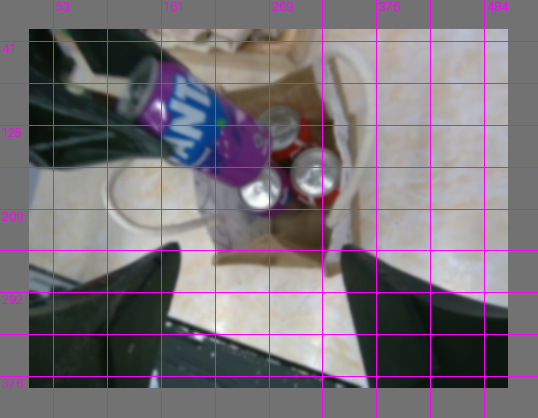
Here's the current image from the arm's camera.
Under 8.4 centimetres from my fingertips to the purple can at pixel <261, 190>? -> No.
